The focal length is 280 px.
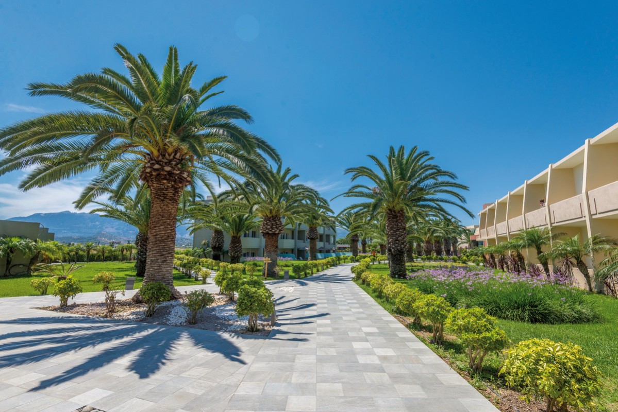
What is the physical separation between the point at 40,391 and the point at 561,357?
279 inches

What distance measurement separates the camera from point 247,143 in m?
9.69

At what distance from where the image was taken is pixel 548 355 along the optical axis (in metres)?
3.57

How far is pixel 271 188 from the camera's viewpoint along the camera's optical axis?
1140 cm

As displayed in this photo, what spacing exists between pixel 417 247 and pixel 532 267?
3621 cm

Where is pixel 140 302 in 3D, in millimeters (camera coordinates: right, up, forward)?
(-6363, -3649, 10664)

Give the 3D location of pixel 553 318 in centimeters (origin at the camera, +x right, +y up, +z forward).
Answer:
(740, -341, 855)

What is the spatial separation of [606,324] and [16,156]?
64.1 feet

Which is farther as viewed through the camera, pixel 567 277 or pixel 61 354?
pixel 567 277

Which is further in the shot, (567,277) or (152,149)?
(567,277)

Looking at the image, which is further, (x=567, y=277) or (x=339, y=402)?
(x=567, y=277)

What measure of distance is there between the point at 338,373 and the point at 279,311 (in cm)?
566

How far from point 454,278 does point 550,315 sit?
403cm

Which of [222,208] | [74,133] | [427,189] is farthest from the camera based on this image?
[222,208]

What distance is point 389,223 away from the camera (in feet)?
67.6

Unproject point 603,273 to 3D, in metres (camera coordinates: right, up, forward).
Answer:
(10.23, -2.35, 9.80)

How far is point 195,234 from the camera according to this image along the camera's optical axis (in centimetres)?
4762

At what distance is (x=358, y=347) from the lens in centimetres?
633

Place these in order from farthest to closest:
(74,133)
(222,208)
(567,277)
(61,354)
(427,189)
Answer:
(222,208) → (427,189) → (567,277) → (74,133) → (61,354)

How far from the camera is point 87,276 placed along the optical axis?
21.5 meters

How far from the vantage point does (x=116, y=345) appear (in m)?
6.17

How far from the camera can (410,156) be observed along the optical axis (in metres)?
19.8

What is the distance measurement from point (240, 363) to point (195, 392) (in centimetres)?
127
